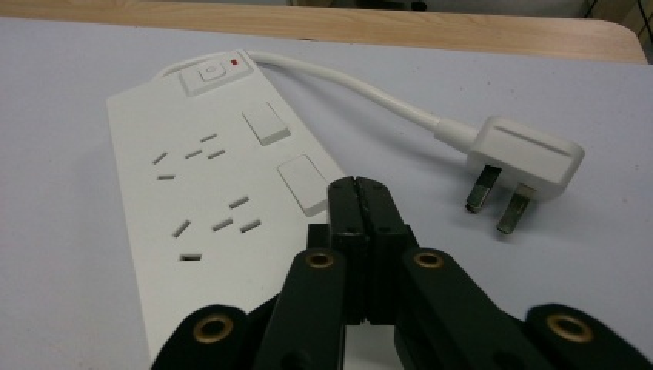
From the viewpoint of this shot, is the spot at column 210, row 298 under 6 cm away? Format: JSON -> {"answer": false}
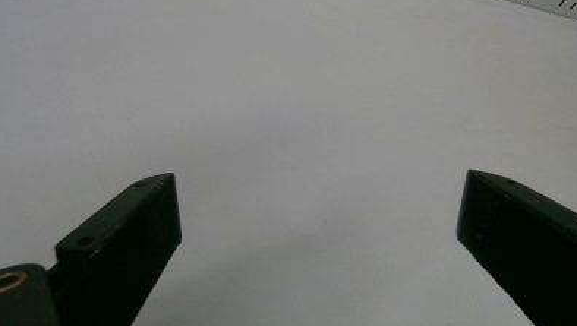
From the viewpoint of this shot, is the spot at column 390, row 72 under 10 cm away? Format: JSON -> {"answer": false}
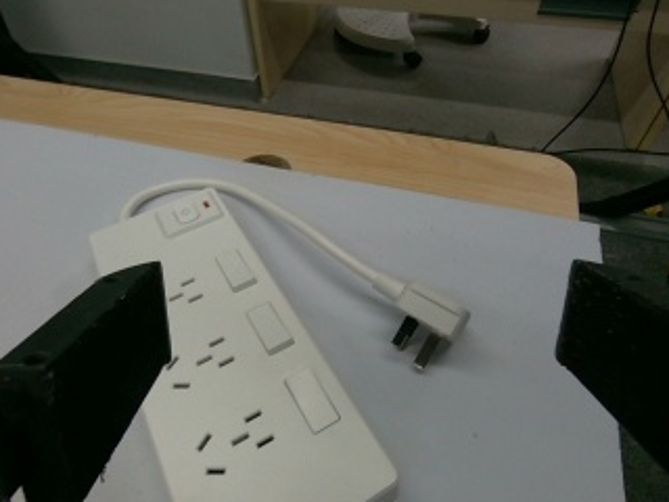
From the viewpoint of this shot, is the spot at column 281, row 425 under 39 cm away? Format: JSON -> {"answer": true}
